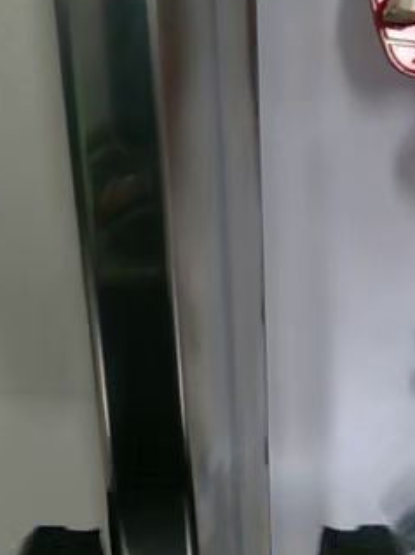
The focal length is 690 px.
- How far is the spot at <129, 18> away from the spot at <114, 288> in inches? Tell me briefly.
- roughly 1.2 inches
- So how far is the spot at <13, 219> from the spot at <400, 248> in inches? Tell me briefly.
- About 2.5 inches, straight-line.
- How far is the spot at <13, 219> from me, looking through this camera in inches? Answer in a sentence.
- It's 4.4 inches away.
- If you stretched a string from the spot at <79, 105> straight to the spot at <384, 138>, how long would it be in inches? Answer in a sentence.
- I get 2.0 inches.
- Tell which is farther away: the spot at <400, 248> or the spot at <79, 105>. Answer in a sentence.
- The spot at <400, 248> is more distant.
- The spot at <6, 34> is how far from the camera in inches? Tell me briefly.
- Somewhere near 4.0 inches.
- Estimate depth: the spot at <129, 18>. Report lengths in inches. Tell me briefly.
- Approximately 2.8 inches.
